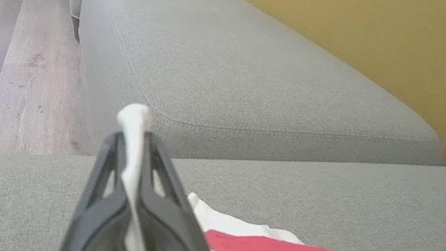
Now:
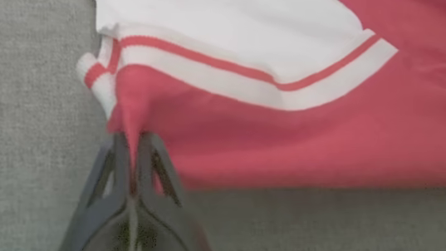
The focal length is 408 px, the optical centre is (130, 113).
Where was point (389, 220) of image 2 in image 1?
out of view
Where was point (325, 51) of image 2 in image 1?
out of view
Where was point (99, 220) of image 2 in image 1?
on the gripper
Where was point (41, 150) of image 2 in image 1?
out of view
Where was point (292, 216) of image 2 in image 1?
out of view
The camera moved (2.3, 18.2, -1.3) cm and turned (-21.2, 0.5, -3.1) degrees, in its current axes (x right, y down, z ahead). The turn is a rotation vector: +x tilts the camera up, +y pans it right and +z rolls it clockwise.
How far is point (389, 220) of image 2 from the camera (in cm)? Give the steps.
Same point in image 1: out of view, so can't triangulate
Estimated depth: about 16.1 cm
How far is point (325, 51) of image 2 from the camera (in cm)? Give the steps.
Same point in image 1: out of view, so can't triangulate
Estimated depth: about 17.9 cm
